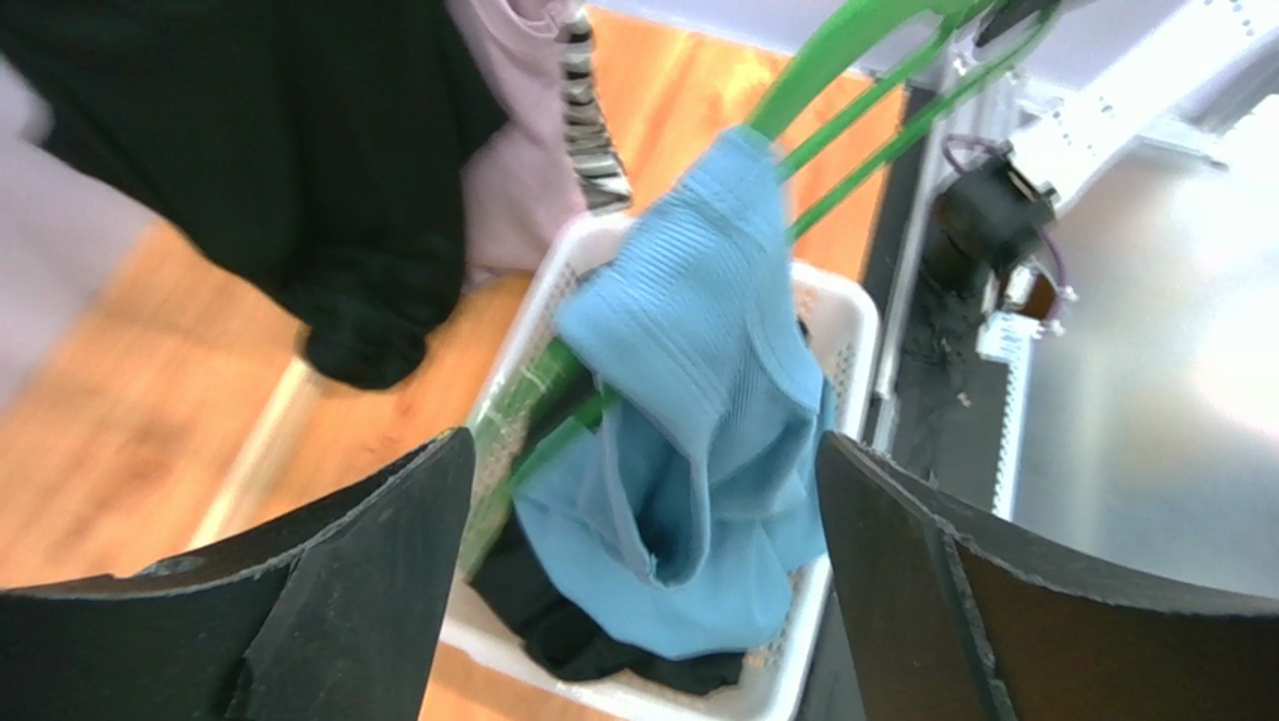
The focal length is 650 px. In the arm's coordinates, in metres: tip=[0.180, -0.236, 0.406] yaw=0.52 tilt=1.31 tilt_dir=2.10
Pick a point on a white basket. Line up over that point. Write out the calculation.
White basket: at (832, 301)
Going straight down, the gripper lands at: (651, 600)
Error right in the image ≈ 0.144 m
Error up in the image ≈ 0.223 m
Image right, in the arm's axes = (cos(yaw), sin(yaw)) = (cos(0.52), sin(0.52)) = (0.868, 0.497)
Image up, in the arm's axes = (-sin(yaw), cos(yaw)) = (-0.497, 0.868)
Move = error right × image right + error up × image up = 0.144 × (0.868, 0.497) + 0.223 × (-0.497, 0.868) = (0.014, 0.265) m
New position = tip + move = (0.180, -0.236) + (0.014, 0.265) = (0.194, 0.029) m
Length of the move = √(0.014² + 0.265²) = 0.265 m
Lined up before moving (within 0.02 m)? 0.265 ≥ 0.02, so no
